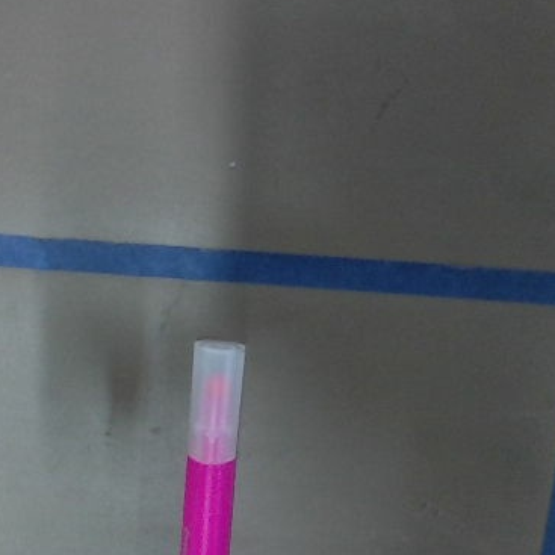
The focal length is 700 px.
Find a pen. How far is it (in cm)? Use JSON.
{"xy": [207, 552], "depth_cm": 21.9}
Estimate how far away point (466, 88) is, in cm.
20.0
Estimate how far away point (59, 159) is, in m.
0.207
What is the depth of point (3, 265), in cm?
21.4
